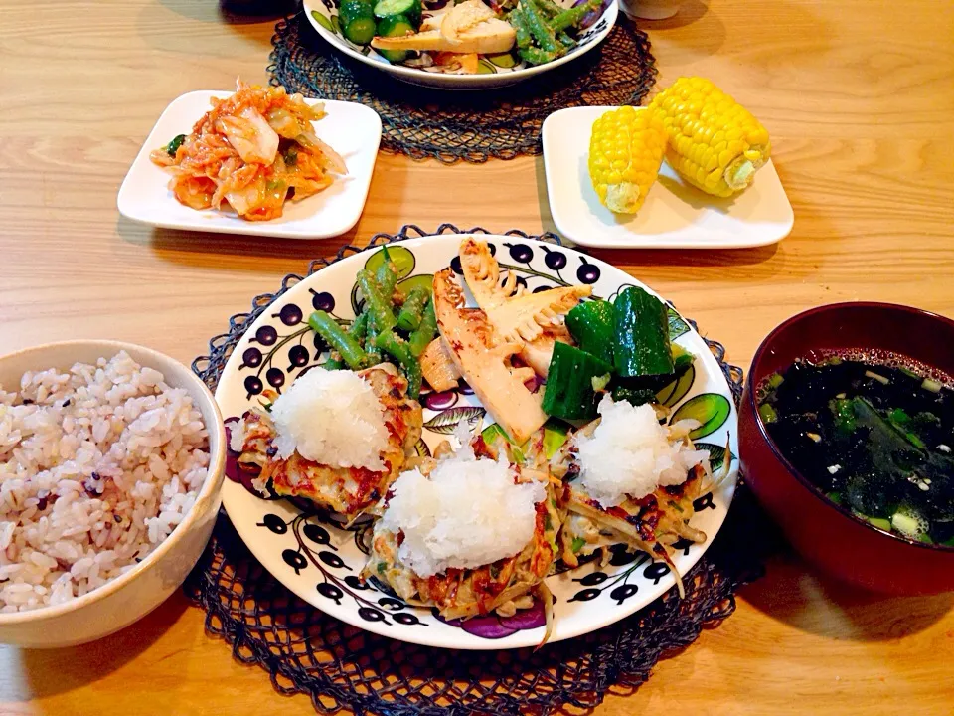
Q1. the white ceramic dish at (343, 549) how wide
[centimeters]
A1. around 23.4 centimeters

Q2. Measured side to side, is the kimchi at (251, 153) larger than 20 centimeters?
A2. no

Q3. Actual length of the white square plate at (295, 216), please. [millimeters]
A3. around 157 millimeters

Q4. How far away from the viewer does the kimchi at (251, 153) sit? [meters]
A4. around 0.553 meters

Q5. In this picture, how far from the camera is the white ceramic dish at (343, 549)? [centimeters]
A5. around 41.6 centimeters

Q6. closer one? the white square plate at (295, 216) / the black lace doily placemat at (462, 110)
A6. the white square plate

